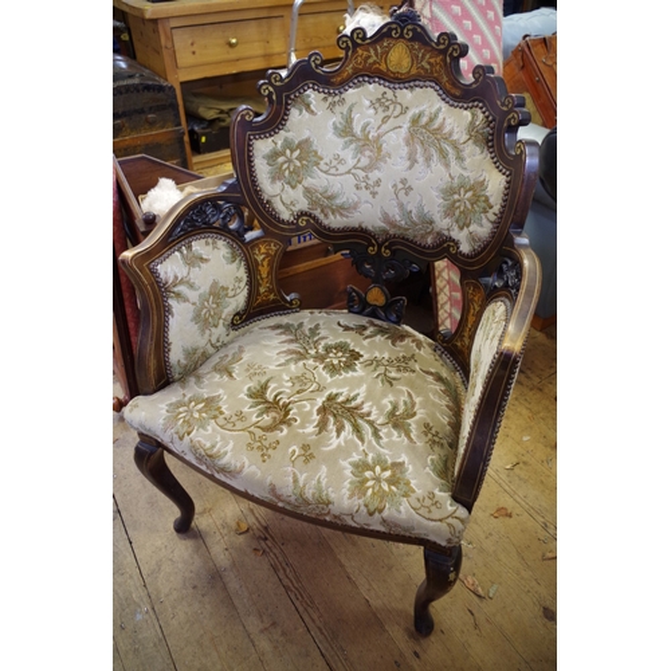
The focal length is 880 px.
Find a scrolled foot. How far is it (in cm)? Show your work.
Location: (165, 482)
Edge pixels: (140, 440), (189, 528)
Apparent span = √((189 - 140)² + (528 - 440)²) = 101 px
Real span ≈ 17.8 cm
Depth = focal length × real span / apparent span = 880 × 17.8 / 101 = 155.1 cm
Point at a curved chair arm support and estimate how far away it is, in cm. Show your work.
Location: (498, 383)
Edge pixels: (463, 503), (528, 240)
Apparent span = √((528 - 463)² + (503 - 240)²) = 271 px
Real span ≈ 38.7 cm
Depth = focal length × real span / apparent span = 880 × 38.7 / 271 = 125.7 cm
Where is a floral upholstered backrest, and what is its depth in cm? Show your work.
Location: (384, 148)
Edge pixels: (231, 134), (524, 159)
Apparent span = √((524 - 231)² + (159 - 134)²) = 294 px
Real span ≈ 49.2 cm
Depth = focal length × real span / apparent span = 880 × 49.2 / 294 = 147.3 cm
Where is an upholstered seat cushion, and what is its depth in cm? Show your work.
Location: (325, 422)
Edge pixels: (137, 397), (456, 448)
Apparent span = √((456 - 137)² + (448 - 397)²) = 323 px
Real span ≈ 52.3 cm
Depth = focal length × real span / apparent span = 880 × 52.3 / 323 = 142.5 cm
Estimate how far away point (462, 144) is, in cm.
141.2
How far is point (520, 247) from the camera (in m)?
1.370
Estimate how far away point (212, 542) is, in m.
1.709
